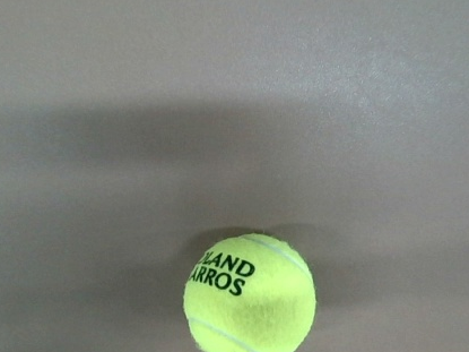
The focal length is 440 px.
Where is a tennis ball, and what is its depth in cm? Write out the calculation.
Position in the image: (250, 300)
Edge pixels: (188, 320), (312, 283)
Apparent size = √((312 - 188)² + (320 - 283)²) = 129 px
Physical size ≈ 6.3 cm
Depth = focal length · physical size / apparent size = 440 · 6.3 / 129 = 21.5 cm
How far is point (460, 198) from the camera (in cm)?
25.1
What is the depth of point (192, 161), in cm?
24.0
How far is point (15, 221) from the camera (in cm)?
24.3
